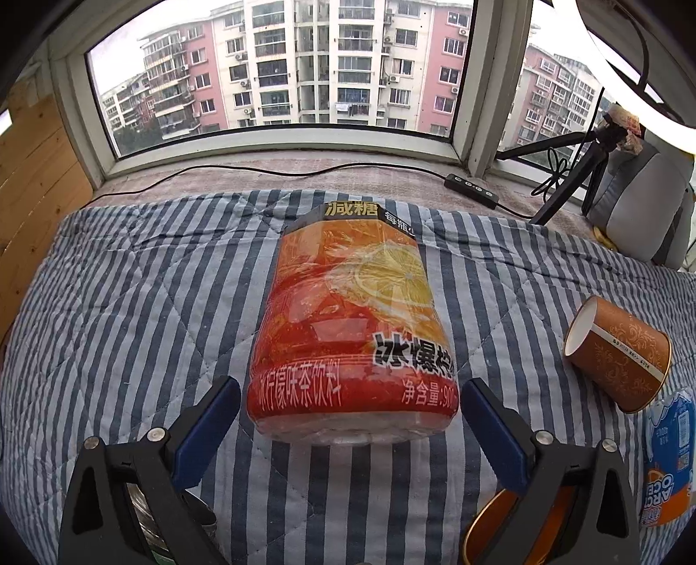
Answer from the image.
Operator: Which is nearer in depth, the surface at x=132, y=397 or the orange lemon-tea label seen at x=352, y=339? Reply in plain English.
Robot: Between the orange lemon-tea label seen at x=352, y=339 and the surface at x=132, y=397, the nearer to the camera turns out to be the orange lemon-tea label seen at x=352, y=339.
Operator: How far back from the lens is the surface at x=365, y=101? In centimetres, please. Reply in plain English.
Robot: The estimated depth of the surface at x=365, y=101 from the camera is 29.8 cm.
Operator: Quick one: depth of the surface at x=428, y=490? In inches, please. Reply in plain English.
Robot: The surface at x=428, y=490 lies at roughly 4.5 in from the camera.
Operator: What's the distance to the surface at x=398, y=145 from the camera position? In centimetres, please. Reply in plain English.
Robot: In camera coordinates, the surface at x=398, y=145 has a depth of 31.5 cm.
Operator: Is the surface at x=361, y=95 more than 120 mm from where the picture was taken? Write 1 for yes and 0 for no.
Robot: 1
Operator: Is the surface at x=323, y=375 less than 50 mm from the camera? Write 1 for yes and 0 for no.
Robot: 0
